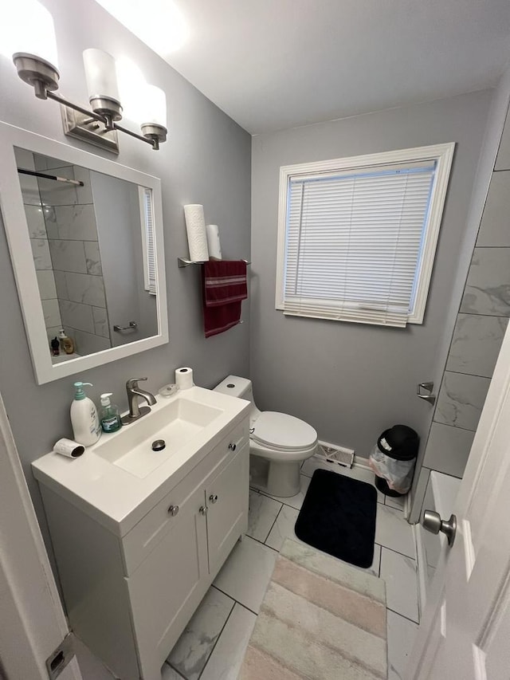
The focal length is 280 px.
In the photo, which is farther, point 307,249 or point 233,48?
point 307,249

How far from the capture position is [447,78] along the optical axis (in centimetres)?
127

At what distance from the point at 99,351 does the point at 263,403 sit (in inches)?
62.0

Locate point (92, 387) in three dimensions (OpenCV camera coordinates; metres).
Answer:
(-0.65, 0.19, 1.11)

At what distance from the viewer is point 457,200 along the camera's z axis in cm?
150

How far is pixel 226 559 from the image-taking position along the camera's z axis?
148cm

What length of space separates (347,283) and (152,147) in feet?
4.44

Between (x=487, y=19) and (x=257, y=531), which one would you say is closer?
(x=487, y=19)

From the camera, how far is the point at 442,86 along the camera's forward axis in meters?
1.33

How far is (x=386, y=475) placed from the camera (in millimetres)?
1813

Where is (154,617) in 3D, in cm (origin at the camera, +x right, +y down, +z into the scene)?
(-34, 95, 95)

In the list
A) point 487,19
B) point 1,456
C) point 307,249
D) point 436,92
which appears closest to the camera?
point 1,456

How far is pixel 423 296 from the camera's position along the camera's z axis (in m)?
1.67

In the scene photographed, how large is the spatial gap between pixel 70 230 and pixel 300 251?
1404 mm

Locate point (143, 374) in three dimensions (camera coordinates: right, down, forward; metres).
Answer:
(-0.54, 0.16, 1.33)

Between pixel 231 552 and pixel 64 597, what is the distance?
30.3 inches

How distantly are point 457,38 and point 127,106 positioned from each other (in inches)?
50.5

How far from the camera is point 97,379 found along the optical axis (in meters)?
1.12

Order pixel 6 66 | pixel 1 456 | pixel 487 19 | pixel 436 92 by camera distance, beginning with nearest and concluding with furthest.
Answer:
1. pixel 1 456
2. pixel 6 66
3. pixel 487 19
4. pixel 436 92

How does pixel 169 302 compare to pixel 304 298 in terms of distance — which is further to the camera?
pixel 304 298

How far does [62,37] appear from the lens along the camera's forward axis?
872 millimetres

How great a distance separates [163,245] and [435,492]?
181 centimetres

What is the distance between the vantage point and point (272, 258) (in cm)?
204
